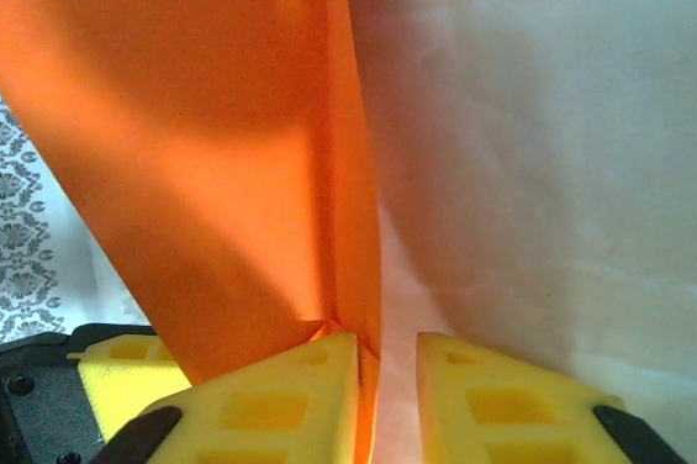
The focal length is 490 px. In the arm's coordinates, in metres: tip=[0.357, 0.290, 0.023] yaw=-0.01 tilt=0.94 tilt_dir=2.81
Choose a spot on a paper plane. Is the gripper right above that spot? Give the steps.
Paper plane: pixel (215, 119)
Going straight down, the gripper lands at: (433, 337)
Offset right in the picture ≈ -0.042 m
Offset up in the picture ≈ 0.044 m
Picture right, in the arm's axes = (cos(yaw), sin(yaw)) = (cos(-0.01), sin(-0.01)) = (1.000, -0.010)
Picture up, in the arm's axes = (-sin(yaw), cos(yaw)) = (0.010, 1.000)
Move = offset right · picture right + offset up · picture up = -0.042 · (1.000, -0.010) + 0.044 · (0.010, 1.000) = (-0.042, 0.044) m
Target = tip + move = (0.357, 0.290) + (-0.042, 0.044) = (0.315, 0.334) m
Length of the move = √((-0.042)² + 0.044²) = 0.061 m
Lined up (within 0.02 m)? 0.061 ≥ 0.02, so no
